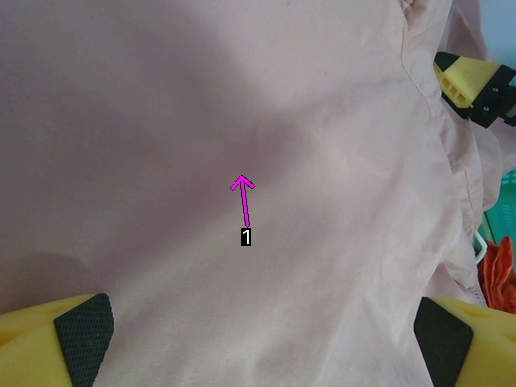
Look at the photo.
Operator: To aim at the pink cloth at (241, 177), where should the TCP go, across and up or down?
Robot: 0.01 metres to the left, then 0.01 metres up.
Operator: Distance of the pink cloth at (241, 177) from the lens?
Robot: About 0.14 metres.
